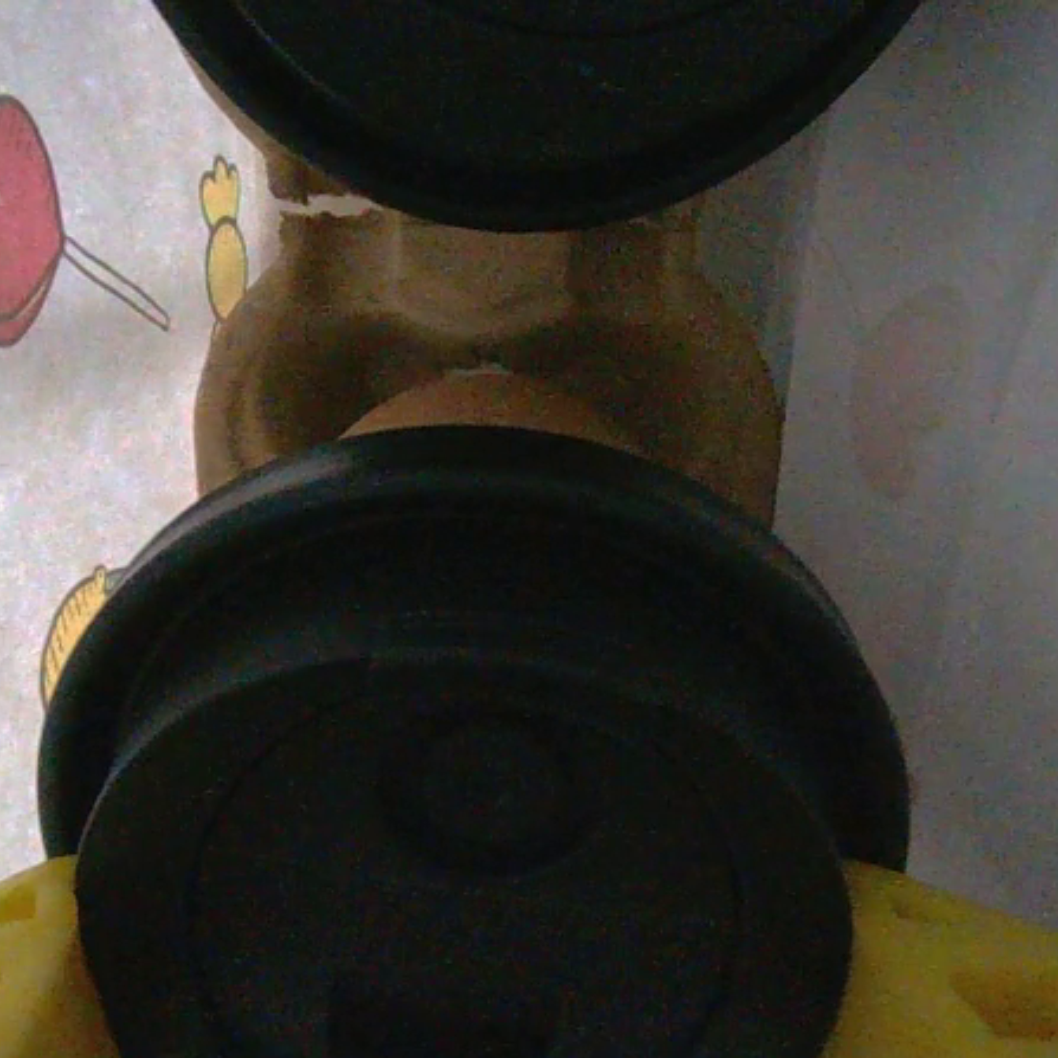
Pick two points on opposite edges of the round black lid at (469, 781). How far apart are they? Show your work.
Real span ≈ 8.3 cm
Edges: (41, 781), (905, 781)
Apparent span = 905 − 41 = 864 px
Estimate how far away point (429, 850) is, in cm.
7.7
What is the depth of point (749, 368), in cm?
16.1
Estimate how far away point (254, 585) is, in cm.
7.9
